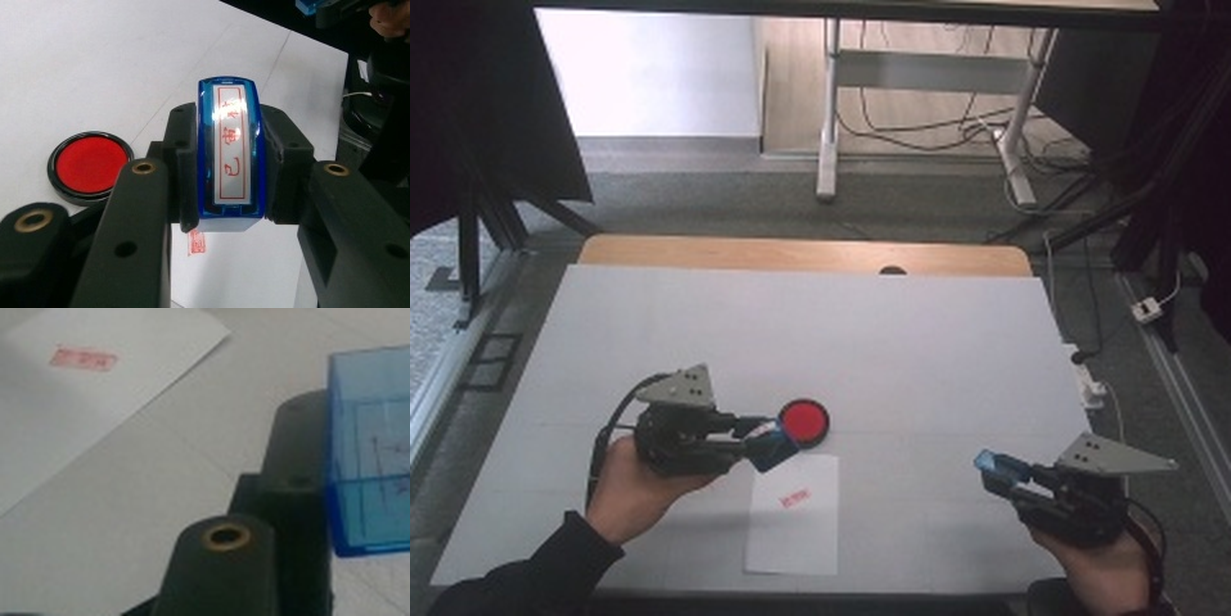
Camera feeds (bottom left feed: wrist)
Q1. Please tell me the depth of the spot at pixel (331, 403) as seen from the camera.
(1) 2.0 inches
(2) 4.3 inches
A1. 2

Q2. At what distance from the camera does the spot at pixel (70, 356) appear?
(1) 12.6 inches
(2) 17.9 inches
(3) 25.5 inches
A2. 1

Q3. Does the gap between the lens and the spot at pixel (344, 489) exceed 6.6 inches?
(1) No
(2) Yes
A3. 1

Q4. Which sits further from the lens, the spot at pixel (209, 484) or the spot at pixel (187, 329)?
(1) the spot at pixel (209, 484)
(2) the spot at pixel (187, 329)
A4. 2

